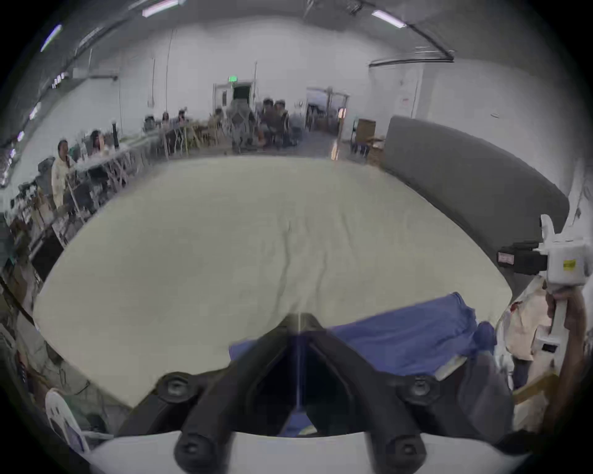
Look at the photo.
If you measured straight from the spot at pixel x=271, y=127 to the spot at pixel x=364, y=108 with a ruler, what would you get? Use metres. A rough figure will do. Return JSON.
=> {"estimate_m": 4.9}
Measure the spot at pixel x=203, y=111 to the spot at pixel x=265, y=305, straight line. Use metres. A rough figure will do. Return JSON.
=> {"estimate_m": 7.5}
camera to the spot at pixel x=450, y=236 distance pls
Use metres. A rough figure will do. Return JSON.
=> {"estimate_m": 0.6}
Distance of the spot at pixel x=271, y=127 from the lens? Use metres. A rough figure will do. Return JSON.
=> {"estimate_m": 3.6}
